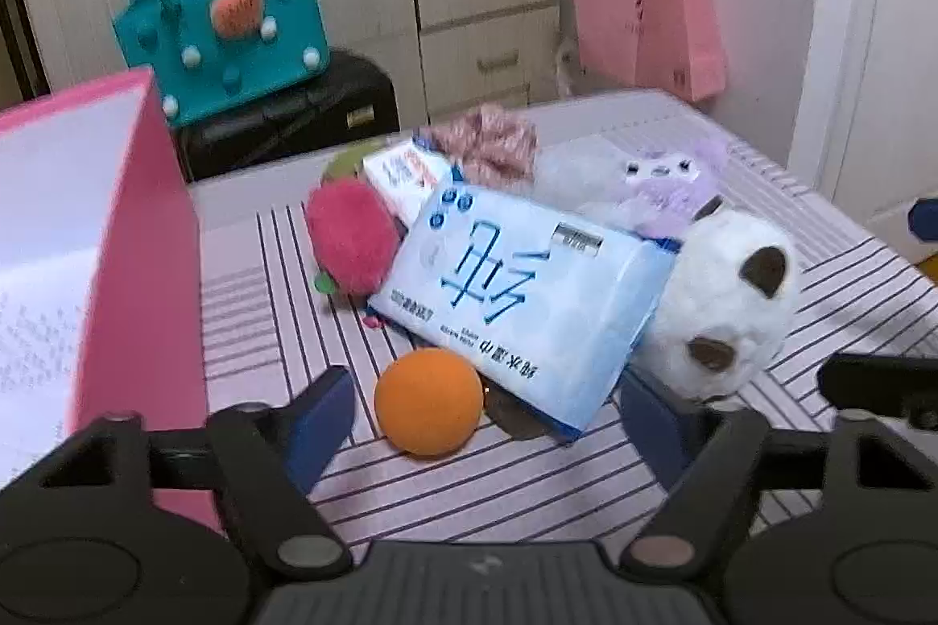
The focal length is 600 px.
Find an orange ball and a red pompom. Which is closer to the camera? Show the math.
Orange ball: pixel (428, 399), depth ≈ 20.7 cm
Red pompom: pixel (353, 229), depth ≈ 26.8 cm
Comparison: 20.7 < 26.8
Answer: orange ball
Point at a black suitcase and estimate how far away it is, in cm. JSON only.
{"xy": [348, 105], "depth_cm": 87.1}
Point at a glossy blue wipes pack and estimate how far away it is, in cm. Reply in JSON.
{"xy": [545, 297], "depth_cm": 23.1}
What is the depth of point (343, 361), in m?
0.26
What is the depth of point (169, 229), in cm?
25.9
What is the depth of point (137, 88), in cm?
29.4
